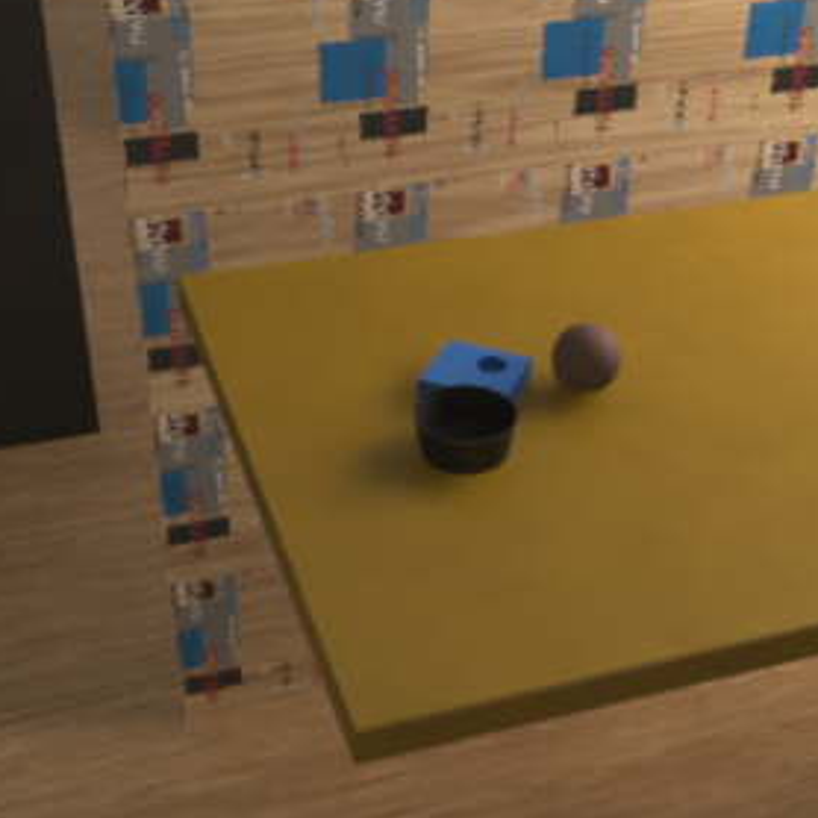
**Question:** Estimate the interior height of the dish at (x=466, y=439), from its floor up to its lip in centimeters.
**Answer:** Approximately 3.1cm.

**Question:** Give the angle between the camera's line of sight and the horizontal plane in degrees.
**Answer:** Approximately 33 deg.

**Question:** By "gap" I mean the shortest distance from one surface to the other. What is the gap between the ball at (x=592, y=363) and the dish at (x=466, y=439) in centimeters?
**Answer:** Approximately 6.5cm.

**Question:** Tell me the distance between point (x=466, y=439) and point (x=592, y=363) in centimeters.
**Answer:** Approximately 11.9cm.

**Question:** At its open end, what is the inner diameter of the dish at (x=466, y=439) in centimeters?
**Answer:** Approximately 7.6cm.

